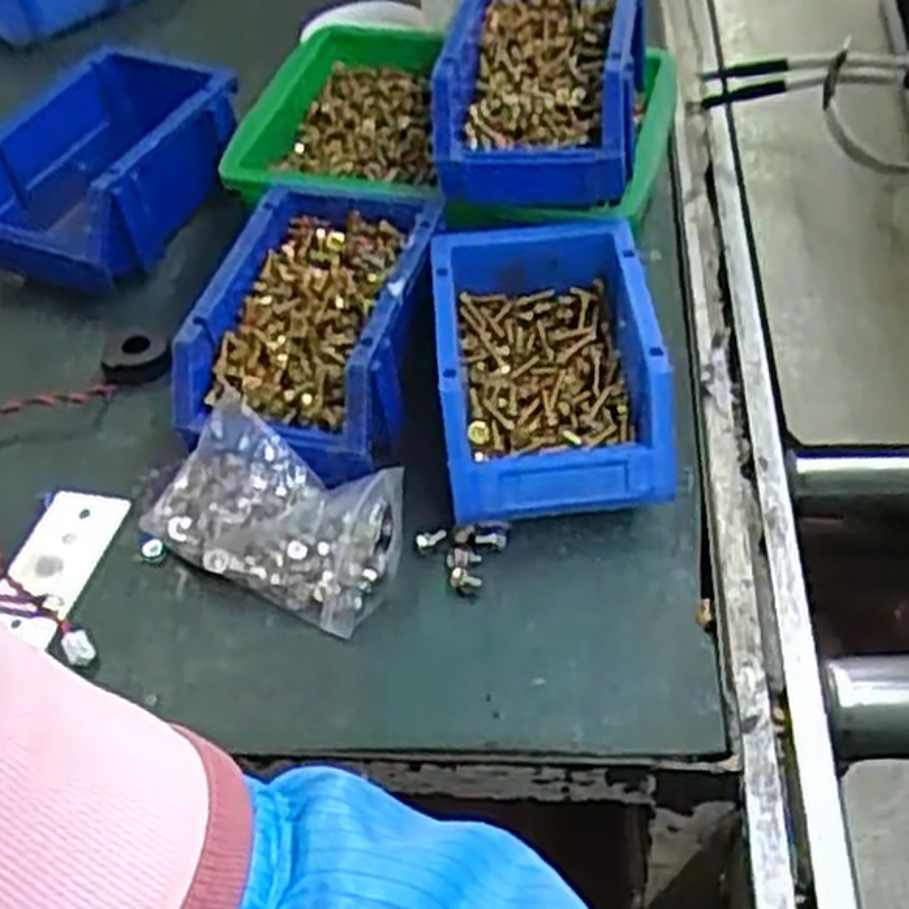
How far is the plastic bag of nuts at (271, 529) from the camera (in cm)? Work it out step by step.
Edge pixels: (180, 464), (396, 573)
True size: about 11.7 cm
Size in pixels = sqrt((396 - 180)^2 + (573 - 464)^2) = 242 px
Focal length: about 1100 px
Depth = focal length * true size / size in pixels = 1100 * 11.7 / 242 = 53.2 cm
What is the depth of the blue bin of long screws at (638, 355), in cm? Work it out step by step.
Edge pixels: (553, 223), (553, 516)
True size: about 15.2 cm
Size in pixels = 516 - 223 = 293 px
Depth = focal length * true size / size in pixels = 1100 * 15.2 / 293 = 57.1 cm
